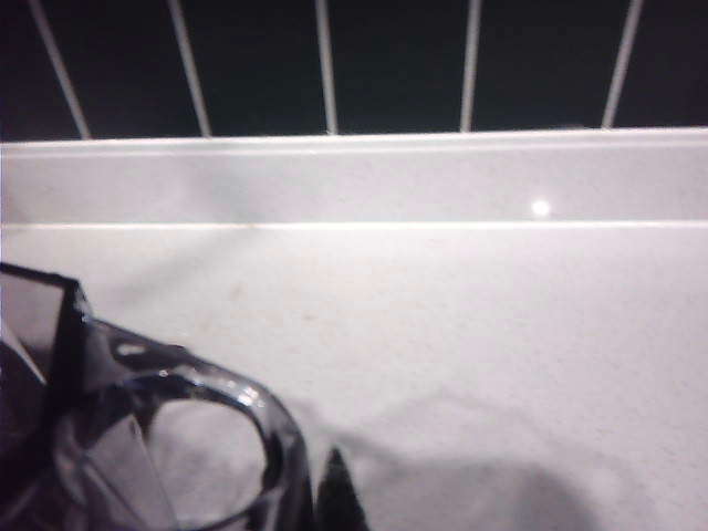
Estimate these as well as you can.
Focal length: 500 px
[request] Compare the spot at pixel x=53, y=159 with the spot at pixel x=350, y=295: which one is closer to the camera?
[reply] The spot at pixel x=350, y=295.
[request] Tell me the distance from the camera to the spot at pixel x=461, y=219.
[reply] 311 mm.
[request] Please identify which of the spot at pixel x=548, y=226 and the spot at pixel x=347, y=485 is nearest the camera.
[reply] The spot at pixel x=347, y=485.
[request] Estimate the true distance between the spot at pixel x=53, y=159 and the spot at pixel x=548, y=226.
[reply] 307 mm.
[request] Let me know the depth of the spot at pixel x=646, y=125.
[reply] 278 mm.
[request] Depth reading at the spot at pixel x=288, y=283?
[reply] 281 mm.
